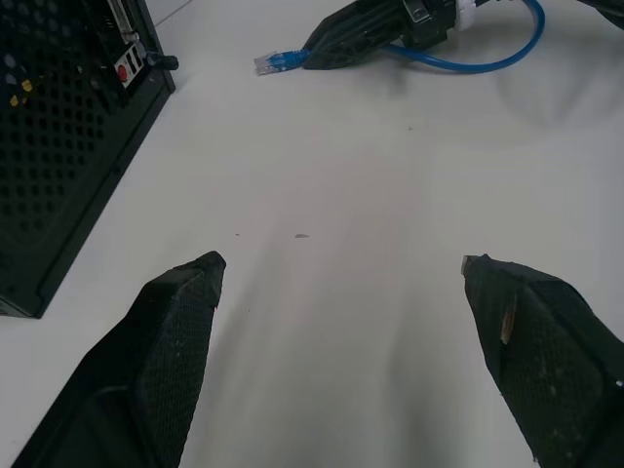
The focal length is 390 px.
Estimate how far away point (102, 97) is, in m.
0.209
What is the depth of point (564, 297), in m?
0.070
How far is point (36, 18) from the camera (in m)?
0.164
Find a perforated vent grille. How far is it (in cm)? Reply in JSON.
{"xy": [172, 374], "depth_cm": 6.8}
